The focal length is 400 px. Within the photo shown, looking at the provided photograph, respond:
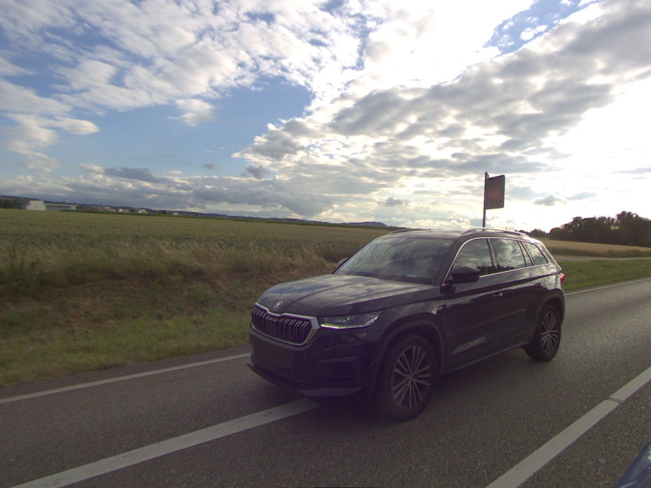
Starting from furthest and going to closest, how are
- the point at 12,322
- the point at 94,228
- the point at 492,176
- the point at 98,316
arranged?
1. the point at 94,228
2. the point at 492,176
3. the point at 98,316
4. the point at 12,322

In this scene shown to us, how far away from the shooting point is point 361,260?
5070 millimetres

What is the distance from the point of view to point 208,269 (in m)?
10.5

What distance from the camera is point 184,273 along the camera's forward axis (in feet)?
32.6

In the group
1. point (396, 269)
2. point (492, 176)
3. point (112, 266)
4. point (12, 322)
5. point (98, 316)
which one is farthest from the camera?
point (492, 176)

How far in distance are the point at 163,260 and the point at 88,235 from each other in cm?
620

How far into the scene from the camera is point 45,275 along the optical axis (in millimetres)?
8314

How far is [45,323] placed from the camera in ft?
24.2

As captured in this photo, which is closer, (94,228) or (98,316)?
(98,316)

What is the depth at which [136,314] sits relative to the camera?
8307 millimetres

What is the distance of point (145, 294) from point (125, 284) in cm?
53

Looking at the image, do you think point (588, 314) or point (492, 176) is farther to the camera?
point (492, 176)

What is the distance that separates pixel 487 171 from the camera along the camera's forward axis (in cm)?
1288

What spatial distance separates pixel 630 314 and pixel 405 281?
747 centimetres

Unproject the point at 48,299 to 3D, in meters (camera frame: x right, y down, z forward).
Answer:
(-5.33, 1.02, 8.01)

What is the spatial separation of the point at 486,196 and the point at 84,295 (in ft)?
37.4

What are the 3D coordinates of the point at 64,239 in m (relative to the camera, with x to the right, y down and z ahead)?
(-8.53, -0.15, 13.58)

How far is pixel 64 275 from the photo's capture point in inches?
335

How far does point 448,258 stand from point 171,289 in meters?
7.24

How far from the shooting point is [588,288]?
1311 cm

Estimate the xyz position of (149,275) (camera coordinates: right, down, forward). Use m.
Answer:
(-4.10, 0.71, 9.62)

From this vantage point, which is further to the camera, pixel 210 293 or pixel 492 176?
pixel 492 176

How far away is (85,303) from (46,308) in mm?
637
